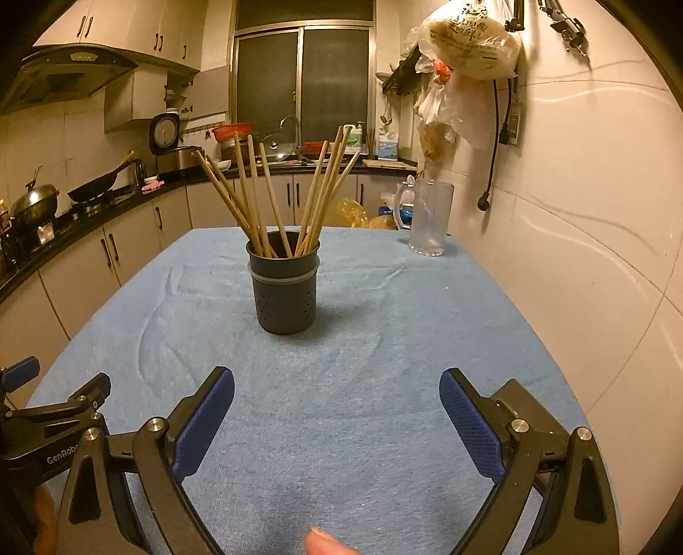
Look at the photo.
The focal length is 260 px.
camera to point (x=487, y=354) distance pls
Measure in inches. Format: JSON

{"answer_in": 10.9}

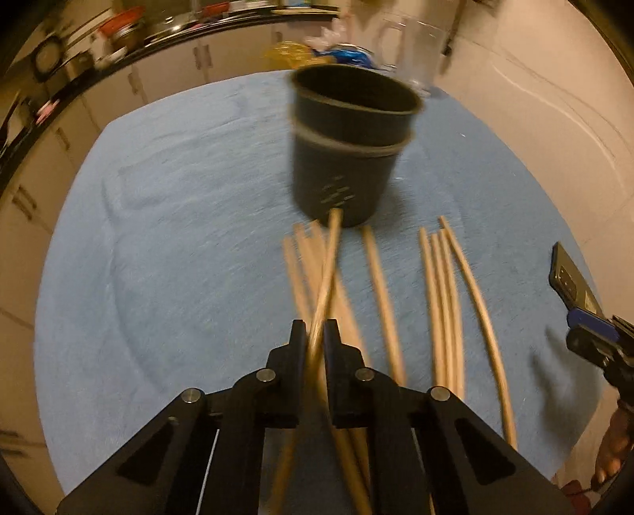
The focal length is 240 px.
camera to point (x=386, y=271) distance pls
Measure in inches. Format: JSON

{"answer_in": 6.6}

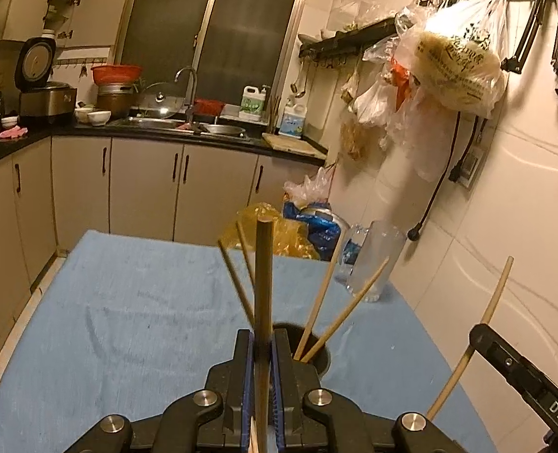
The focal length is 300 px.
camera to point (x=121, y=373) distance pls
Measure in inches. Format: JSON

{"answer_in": 11.9}

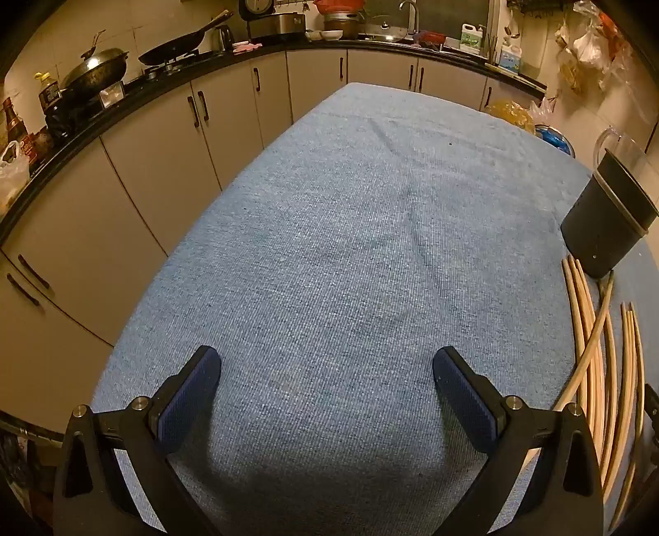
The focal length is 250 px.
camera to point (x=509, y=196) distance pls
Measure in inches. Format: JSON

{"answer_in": 7.7}

